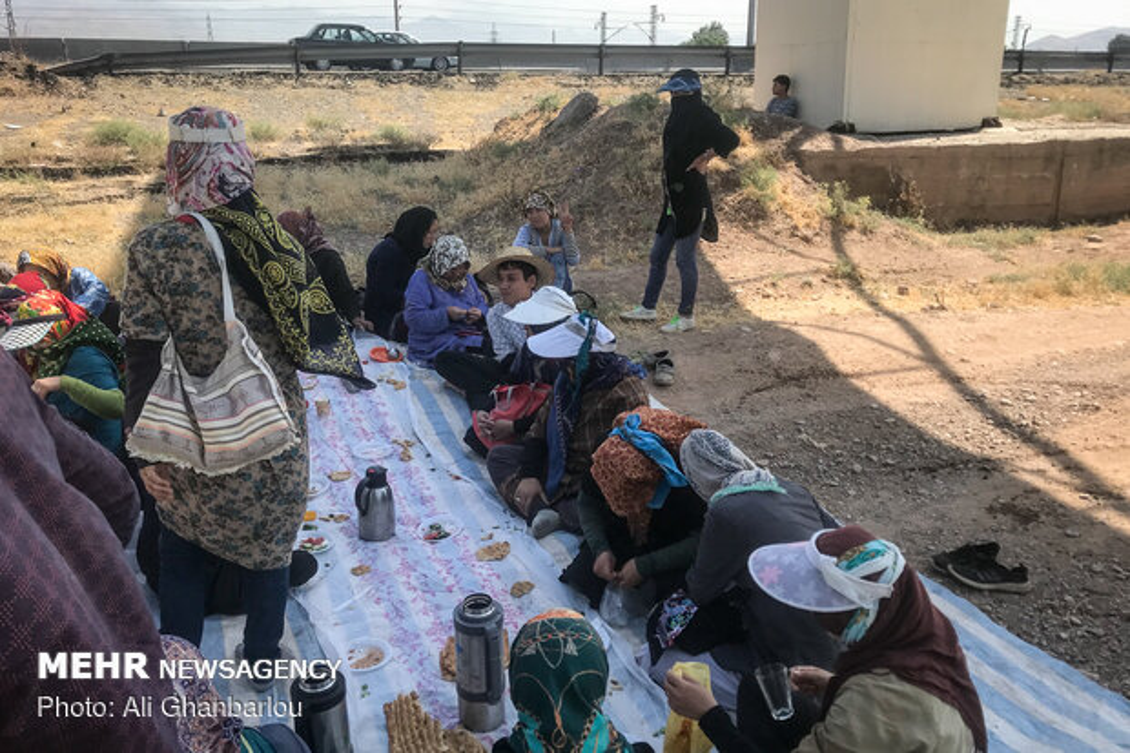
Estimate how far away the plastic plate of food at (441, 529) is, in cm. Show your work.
Endpoints: (416, 531), (459, 530)
True span ≈ 19.7 cm
Span in pixels = √((459 − 416)² + (531 − 530)²) = 43 px
Focal length ≈ 860 px
Distance = focal length × true span ÷ span in pixels = 860 × 19.7 ÷ 43 = 394.0 cm
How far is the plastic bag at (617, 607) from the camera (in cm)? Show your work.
Endpoints: (615, 587), (615, 627)
True span ≈ 15.1 cm
Span in pixels = 627 − 587 = 40 px
Distance = focal length × true span ÷ span in pixels = 860 × 15.1 ÷ 40 = 324.6 cm
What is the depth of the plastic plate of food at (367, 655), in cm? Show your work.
Endpoints: (345, 656), (390, 656)
True span ≈ 16.4 cm
Span in pixels = 390 − 345 = 45 px
Distance = focal length × true span ÷ span in pixels = 860 × 16.4 ÷ 45 = 313.4 cm
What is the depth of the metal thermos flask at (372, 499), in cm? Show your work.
Endpoints: (371, 465), (379, 542)
True span ≈ 33.8 cm
Span in pixels = √((379 − 371)² + (542 − 465)²) = 77 px
Distance = focal length × true span ÷ span in pixels = 860 × 33.8 ÷ 77 = 377.5 cm
